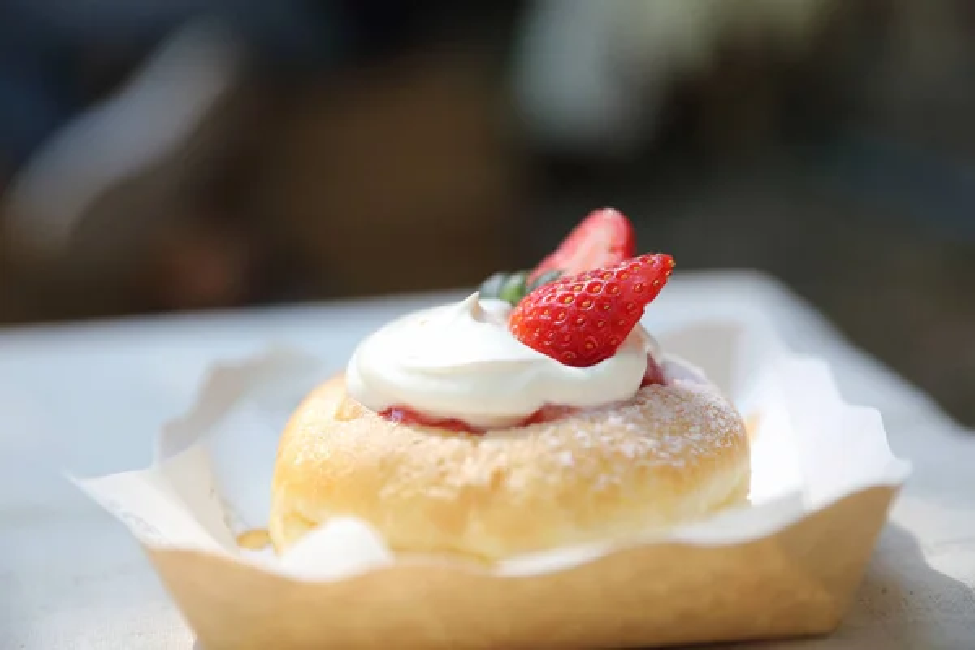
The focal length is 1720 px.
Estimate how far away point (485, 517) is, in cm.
31.6
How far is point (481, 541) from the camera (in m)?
0.316
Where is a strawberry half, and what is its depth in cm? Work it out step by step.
Location: (590, 309)
Opposite edges: (522, 342), (673, 267)
Size in the image = √((673 − 522)² + (342 − 267)²) = 169 px
Actual size ≈ 3.3 cm
Depth = focal length × actual size / size in the image = 1720 × 3.3 / 169 = 33.6 cm
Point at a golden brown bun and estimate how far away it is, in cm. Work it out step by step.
Location: (511, 472)
Opposite edges: (273, 485), (748, 462)
Size in the image = √((748 − 273)² + (485 − 462)²) = 476 px
Actual size ≈ 8.9 cm
Depth = focal length × actual size / size in the image = 1720 × 8.9 / 476 = 32.2 cm
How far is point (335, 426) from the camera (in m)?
0.342
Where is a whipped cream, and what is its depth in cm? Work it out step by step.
Location: (483, 368)
Opposite edges: (350, 361), (642, 374)
Size in the image = √((642 − 350)² + (374 − 361)²) = 292 px
Actual size ≈ 5.8 cm
Depth = focal length × actual size / size in the image = 1720 × 5.8 / 292 = 34.2 cm
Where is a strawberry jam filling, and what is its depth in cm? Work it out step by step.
Location: (532, 420)
Opposite edges: (382, 416), (662, 384)
Size in the image = √((662 − 382)² + (416 − 384)²) = 282 px
Actual size ≈ 5.6 cm
Depth = focal length × actual size / size in the image = 1720 × 5.6 / 282 = 34.2 cm
